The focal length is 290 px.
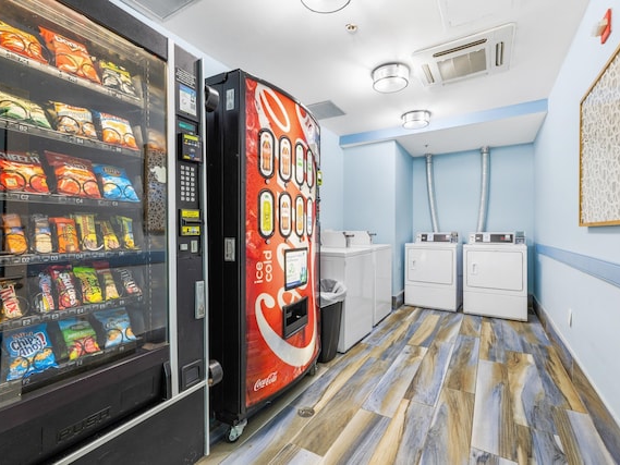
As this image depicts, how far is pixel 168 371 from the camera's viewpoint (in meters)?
1.16

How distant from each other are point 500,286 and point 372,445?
3.05 m

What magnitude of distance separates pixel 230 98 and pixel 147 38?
52cm

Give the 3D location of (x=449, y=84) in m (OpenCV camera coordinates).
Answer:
(1.33, -1.41, 2.80)

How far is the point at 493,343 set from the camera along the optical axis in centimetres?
289

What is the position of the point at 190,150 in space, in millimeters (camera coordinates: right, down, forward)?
(-501, -342, 1230)

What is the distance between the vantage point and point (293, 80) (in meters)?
2.79

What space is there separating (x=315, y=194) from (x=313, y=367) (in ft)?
4.26

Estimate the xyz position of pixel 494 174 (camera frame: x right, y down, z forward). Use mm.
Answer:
(2832, -890, 4535)

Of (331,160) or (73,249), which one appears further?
(331,160)

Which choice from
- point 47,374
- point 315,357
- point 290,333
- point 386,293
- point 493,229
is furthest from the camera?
point 493,229

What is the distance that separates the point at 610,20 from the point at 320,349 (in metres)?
2.70

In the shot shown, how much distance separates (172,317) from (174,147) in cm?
68

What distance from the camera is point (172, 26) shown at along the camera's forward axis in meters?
2.06

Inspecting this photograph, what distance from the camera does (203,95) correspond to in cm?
132

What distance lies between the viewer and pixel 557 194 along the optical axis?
2.73 metres

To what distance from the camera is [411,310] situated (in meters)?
4.12

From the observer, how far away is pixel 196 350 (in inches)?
50.6

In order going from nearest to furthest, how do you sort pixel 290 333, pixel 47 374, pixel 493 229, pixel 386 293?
pixel 47 374 < pixel 290 333 < pixel 386 293 < pixel 493 229

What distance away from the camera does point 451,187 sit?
4796 mm

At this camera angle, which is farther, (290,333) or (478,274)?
(478,274)

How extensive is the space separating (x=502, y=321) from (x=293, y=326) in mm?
3026

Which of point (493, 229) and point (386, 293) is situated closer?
point (386, 293)
